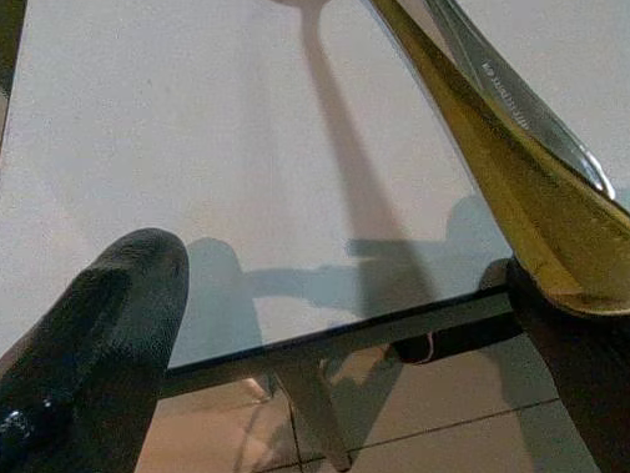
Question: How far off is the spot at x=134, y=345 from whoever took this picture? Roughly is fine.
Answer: around 7 cm

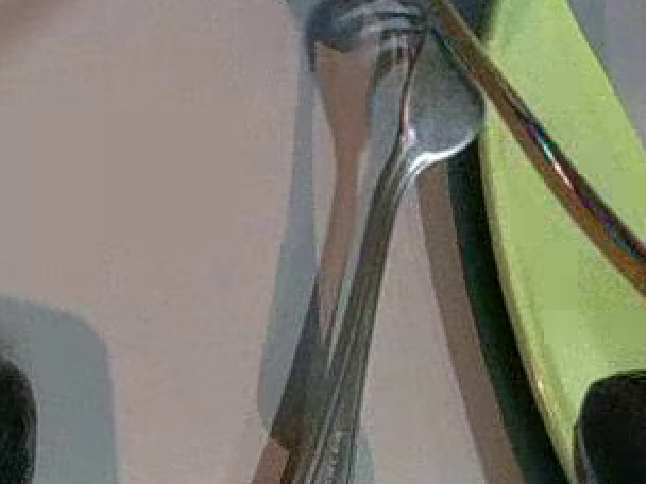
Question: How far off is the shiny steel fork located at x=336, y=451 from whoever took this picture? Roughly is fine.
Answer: around 14 cm

